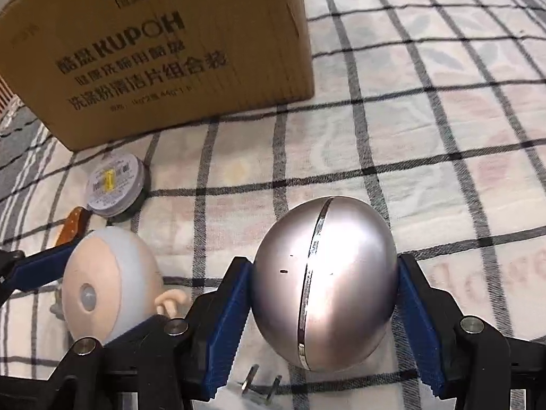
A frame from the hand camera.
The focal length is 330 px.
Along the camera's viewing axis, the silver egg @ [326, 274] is 9.9 cm out.
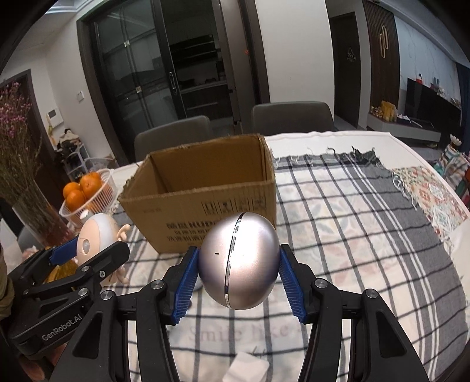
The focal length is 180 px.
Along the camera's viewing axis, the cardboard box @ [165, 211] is 23.9 cm out.
